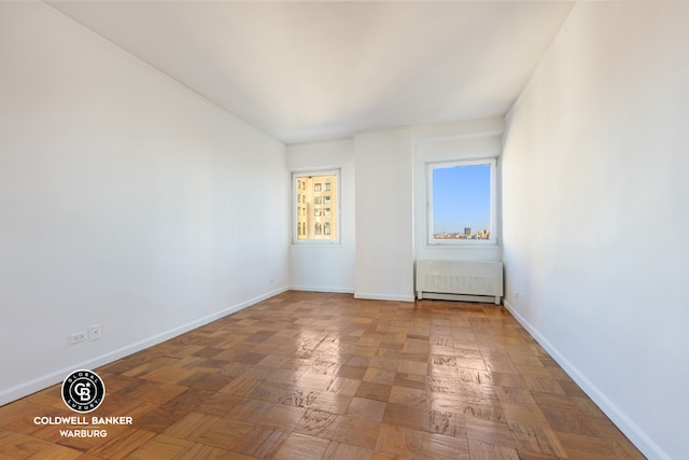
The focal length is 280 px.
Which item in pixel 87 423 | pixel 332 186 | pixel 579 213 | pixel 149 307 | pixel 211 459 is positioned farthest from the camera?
pixel 332 186

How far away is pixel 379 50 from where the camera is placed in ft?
8.18

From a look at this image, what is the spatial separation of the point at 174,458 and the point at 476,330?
2.92m

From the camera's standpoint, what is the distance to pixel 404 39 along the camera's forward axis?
235 centimetres

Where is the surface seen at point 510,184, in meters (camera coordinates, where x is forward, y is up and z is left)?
(3.83, 0.63, -2.31)

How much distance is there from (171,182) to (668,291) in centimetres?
385

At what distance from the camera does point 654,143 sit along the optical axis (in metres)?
1.32

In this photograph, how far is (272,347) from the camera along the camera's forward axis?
8.86 ft

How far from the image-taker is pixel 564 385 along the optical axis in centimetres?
197

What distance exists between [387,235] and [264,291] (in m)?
2.25

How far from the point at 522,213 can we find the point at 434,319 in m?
1.68

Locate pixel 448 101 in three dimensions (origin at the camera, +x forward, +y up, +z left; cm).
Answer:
(357, 166, -135)

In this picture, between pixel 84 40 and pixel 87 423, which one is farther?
pixel 84 40

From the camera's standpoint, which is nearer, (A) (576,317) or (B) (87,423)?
(B) (87,423)

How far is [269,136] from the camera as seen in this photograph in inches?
189

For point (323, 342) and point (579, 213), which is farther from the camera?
point (323, 342)

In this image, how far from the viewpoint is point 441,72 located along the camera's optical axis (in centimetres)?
289

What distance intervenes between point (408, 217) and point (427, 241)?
0.73m

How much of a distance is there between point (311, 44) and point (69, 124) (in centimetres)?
204

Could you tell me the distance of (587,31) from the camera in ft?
6.18

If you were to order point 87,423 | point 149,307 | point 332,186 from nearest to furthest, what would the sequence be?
point 87,423
point 149,307
point 332,186

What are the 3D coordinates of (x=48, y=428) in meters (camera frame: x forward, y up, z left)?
(1.58, -1.14, 1.69)

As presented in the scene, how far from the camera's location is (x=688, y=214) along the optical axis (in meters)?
1.13
